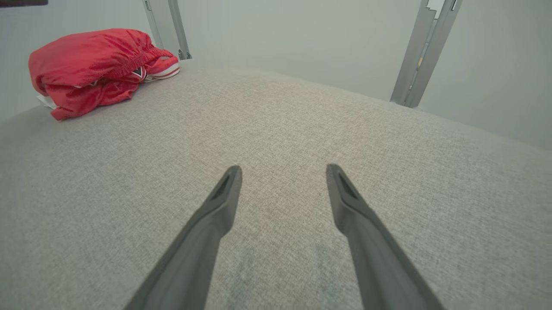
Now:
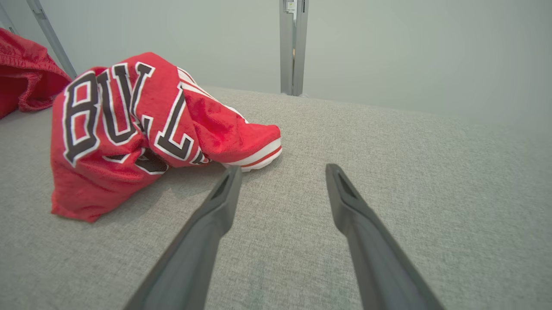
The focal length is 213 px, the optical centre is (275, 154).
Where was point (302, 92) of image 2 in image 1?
[418, 105]
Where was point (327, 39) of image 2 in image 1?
[476, 47]
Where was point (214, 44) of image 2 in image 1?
[327, 36]
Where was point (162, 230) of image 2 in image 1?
[301, 290]
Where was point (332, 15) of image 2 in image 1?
[494, 18]
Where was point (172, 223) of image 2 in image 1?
[313, 282]
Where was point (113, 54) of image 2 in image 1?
[223, 36]
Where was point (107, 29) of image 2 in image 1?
[223, 11]
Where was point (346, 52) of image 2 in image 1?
[499, 68]
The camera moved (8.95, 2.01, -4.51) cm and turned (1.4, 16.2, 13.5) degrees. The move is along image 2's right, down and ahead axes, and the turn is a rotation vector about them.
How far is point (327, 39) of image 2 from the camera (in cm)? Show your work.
In image 1: (476, 47)
Lens distortion: too large to triangulate
Estimated depth ≈ 58.6 cm
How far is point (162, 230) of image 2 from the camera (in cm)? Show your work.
In image 1: (301, 290)
Lens distortion: small
With the camera's turn undone = (301, 290) rotated by (-1.4, -16.2, -13.5) degrees = (273, 292)
Shift in x = 273 − 162 = 111 px
Pixels from centre = 273 − 275 = -2 px
Depth = (focal length × move right − pixels from centre × move ahead) ÷ shift = (213 × 8.95 − (-2) × (-4.51)) ÷ 111 = (1906.35 − 9.02) ÷ 111 = 1897.33 ÷ 111 = 17.1 cm
